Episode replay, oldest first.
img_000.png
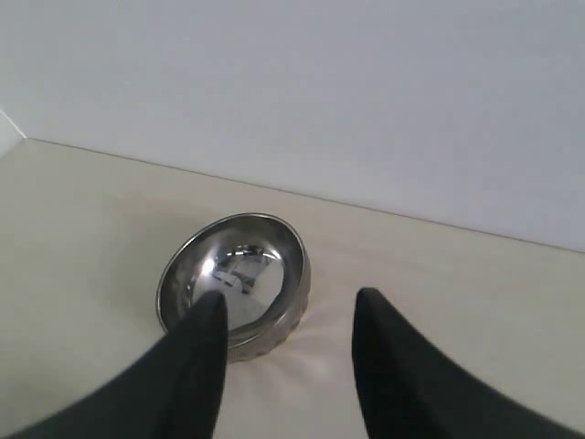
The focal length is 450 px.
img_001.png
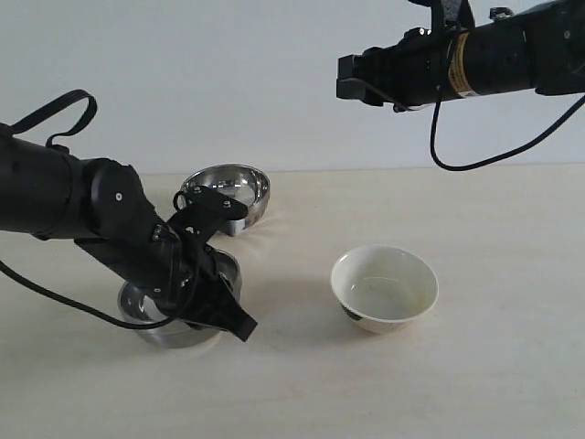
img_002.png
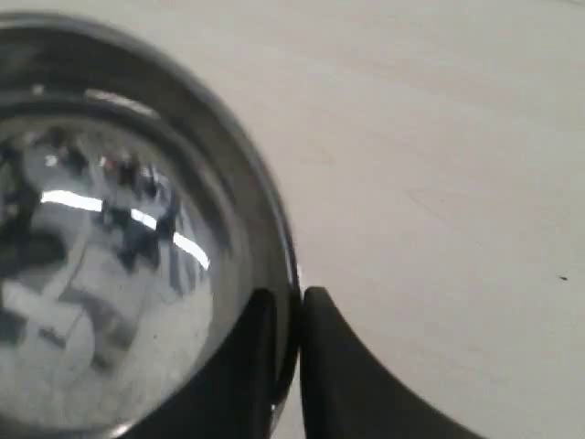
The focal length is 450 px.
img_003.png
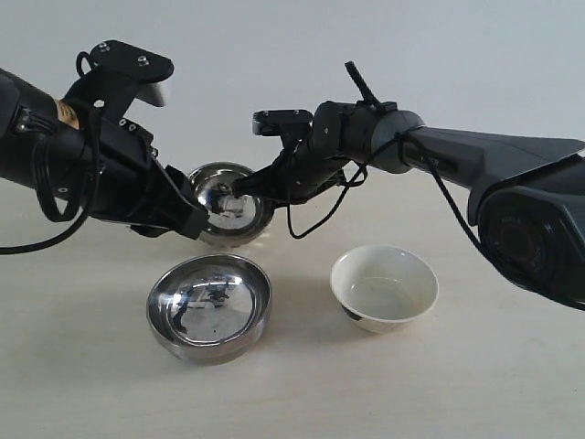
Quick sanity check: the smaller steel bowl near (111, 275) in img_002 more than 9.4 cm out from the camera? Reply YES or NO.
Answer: YES
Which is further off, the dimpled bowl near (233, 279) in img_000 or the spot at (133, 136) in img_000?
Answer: spot at (133, 136) in img_000
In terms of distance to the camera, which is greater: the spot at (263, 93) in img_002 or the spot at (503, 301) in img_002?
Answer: spot at (263, 93) in img_002
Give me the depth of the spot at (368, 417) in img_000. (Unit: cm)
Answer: 10.3
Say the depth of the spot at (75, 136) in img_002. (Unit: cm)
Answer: 15.0
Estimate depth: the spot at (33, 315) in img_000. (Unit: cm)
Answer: 53.0
